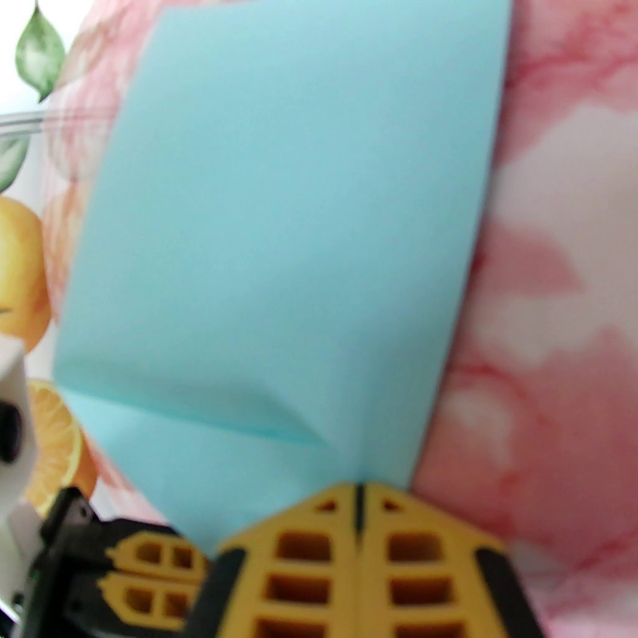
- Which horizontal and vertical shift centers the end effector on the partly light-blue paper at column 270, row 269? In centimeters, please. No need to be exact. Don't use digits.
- left by two centimetres and up by five centimetres
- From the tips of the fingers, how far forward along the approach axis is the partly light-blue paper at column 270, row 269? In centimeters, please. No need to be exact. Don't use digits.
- two centimetres
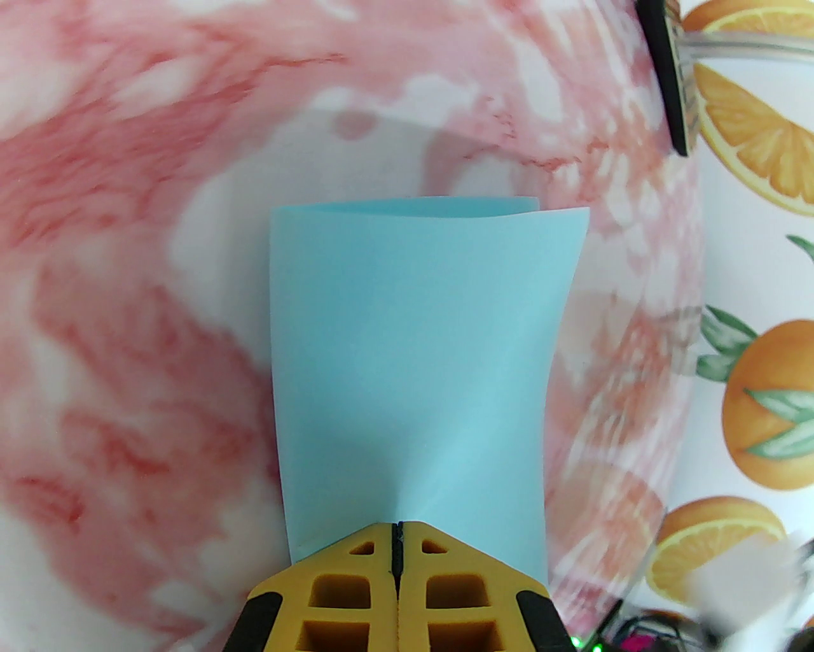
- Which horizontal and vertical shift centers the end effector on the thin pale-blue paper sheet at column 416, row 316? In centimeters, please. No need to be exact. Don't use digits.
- right by one centimetre and up by four centimetres
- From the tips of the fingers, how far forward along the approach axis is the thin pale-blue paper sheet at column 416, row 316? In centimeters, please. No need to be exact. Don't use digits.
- two centimetres
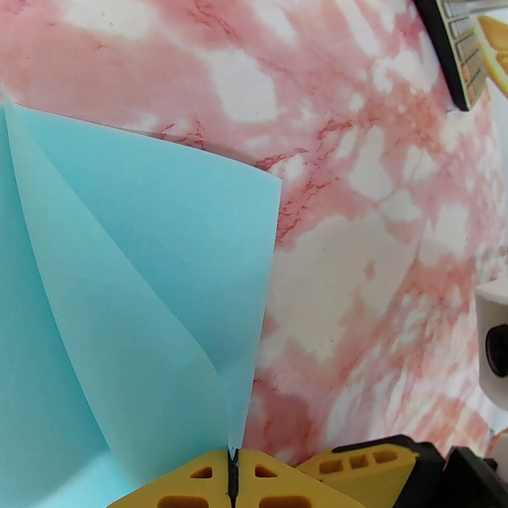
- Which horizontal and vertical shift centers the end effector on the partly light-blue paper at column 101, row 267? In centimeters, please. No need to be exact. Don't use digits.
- left by three centimetres and up by four centimetres
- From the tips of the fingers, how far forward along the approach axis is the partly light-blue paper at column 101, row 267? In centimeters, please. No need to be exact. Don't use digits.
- two centimetres
